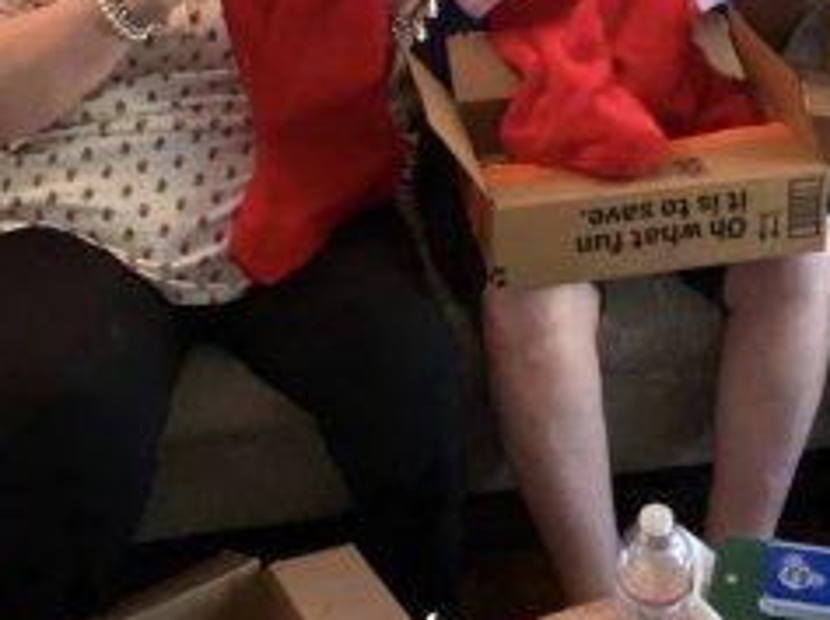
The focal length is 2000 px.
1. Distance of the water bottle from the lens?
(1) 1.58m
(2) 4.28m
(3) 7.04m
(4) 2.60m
(1) 1.58m
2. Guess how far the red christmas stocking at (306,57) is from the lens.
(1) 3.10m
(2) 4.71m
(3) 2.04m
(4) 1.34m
(3) 2.04m
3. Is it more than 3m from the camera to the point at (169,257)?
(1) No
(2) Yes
(1) No
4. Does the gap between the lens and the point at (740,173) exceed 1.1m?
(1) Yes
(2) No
(1) Yes
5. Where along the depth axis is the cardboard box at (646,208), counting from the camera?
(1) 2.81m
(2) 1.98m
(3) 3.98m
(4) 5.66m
(2) 1.98m
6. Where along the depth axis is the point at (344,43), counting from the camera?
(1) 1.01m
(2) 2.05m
(2) 2.05m
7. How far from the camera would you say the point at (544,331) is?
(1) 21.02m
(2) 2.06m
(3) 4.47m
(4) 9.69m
(2) 2.06m
